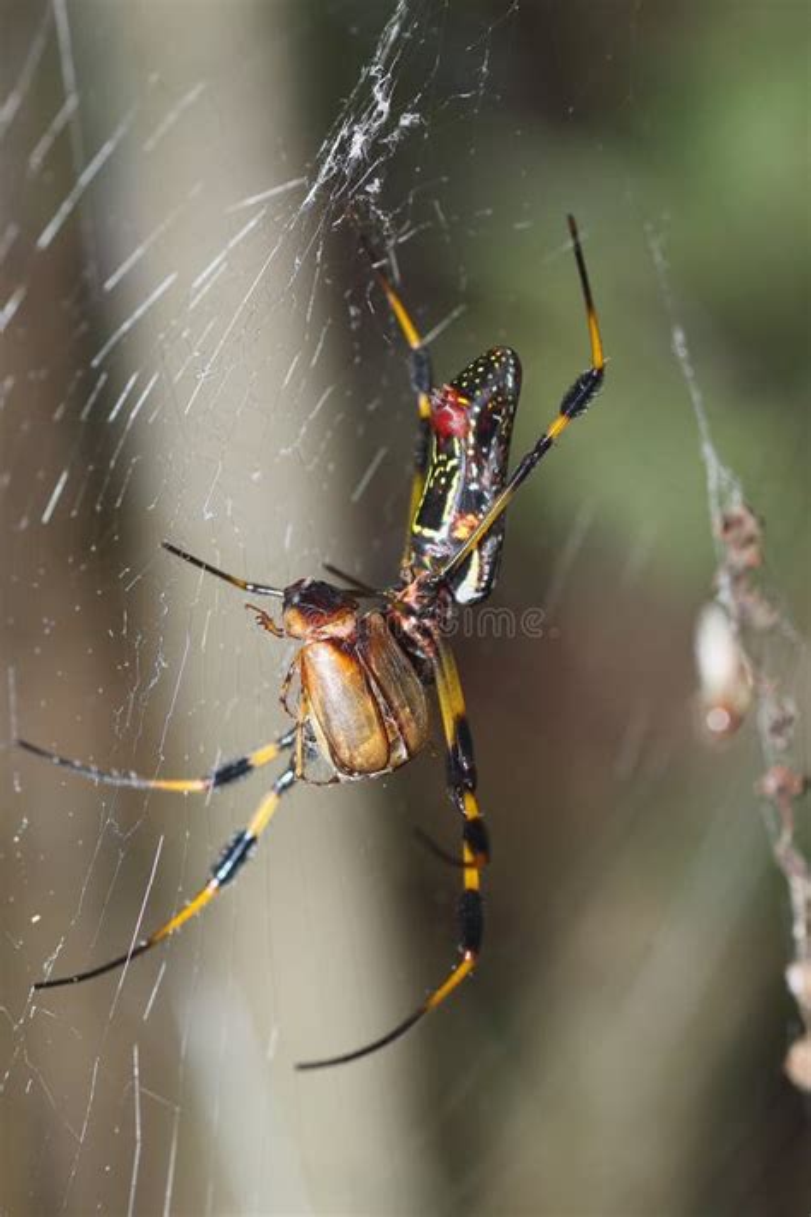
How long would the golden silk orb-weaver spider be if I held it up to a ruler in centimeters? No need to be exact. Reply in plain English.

My estimate is 9 cm.

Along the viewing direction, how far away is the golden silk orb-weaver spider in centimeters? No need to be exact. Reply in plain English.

Its depth is about 19 cm.

